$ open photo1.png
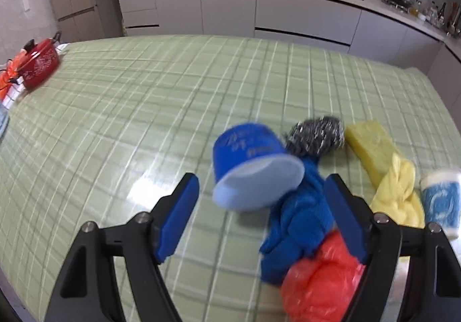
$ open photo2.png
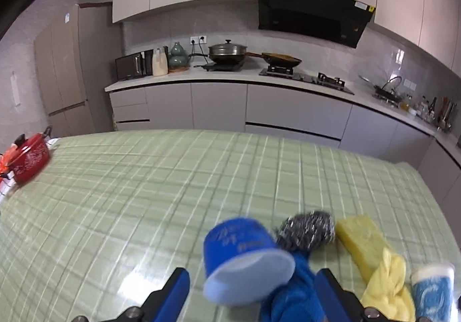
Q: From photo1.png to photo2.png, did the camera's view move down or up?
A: Up.
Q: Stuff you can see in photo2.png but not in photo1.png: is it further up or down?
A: Up.
